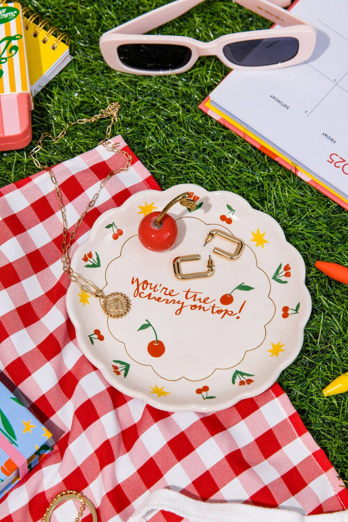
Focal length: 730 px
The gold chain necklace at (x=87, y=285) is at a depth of 47.4 cm.
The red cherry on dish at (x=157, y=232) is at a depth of 45.9 cm.
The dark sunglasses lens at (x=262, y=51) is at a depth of 50.7 cm.
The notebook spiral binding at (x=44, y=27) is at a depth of 54.0 cm.
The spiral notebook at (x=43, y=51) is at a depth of 52.2 cm.
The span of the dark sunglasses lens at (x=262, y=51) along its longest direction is 5.1 cm.
